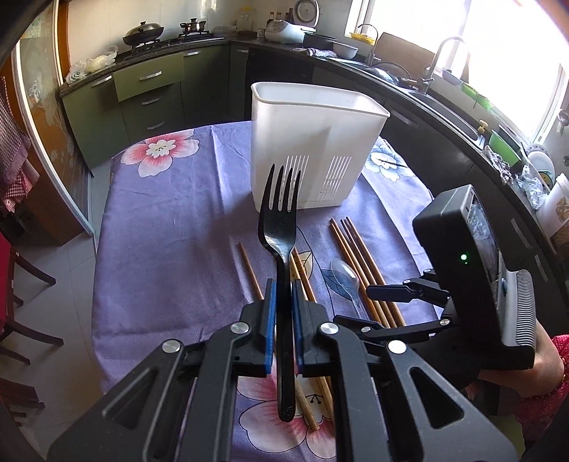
**Question:** Which sits closer to the camera, the white slotted holder near (313, 142) or the bench near (160, 220), in this frame?
**Answer:** The white slotted holder

**Question:** Ranking the fork near (281, 227) and the surface at (133, 89) by distance from the camera, which comes out farther?
**Answer:** The surface at (133, 89)

**Question:** More than 5 cm between the camera and the surface at (343, 345)? Reply YES or NO.
**Answer:** YES

**Question:** Can you see whether the surface at (228, 198) or the surface at (348, 156) is farther from the camera?
**Answer:** The surface at (228, 198)

